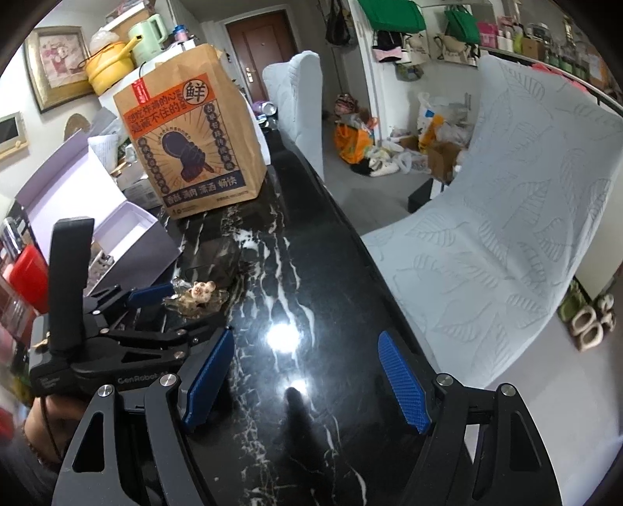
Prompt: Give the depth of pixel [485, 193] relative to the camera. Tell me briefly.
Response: Somewhere near 45.1 cm.

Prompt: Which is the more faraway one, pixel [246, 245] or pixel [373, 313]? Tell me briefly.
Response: It would be pixel [246, 245].

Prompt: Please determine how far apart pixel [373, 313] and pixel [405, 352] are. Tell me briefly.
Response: About 8.5 cm apart.

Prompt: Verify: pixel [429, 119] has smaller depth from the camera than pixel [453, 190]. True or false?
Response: false

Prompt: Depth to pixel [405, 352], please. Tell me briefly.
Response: The depth is 8.9 cm.

